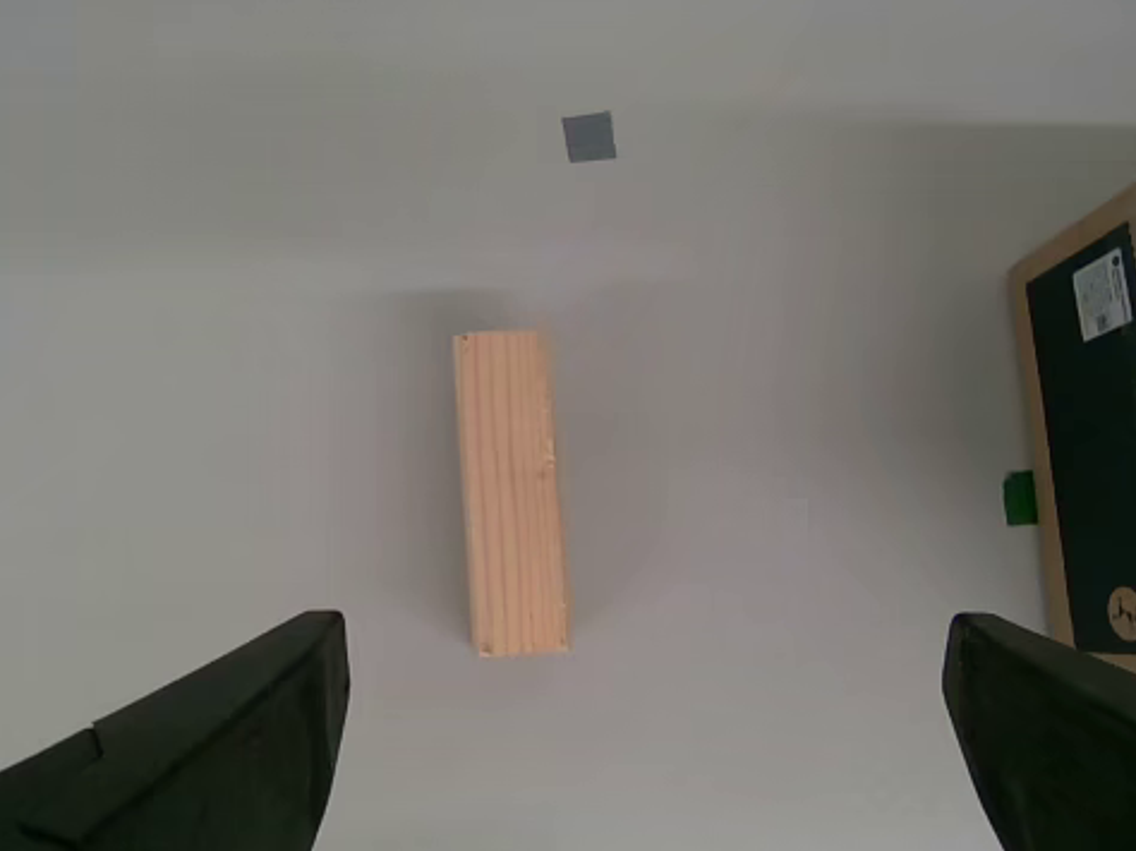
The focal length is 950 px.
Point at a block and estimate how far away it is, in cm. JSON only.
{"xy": [518, 566], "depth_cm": 35.4}
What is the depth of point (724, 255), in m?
0.44
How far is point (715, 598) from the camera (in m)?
0.42
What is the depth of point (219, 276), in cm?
42.0
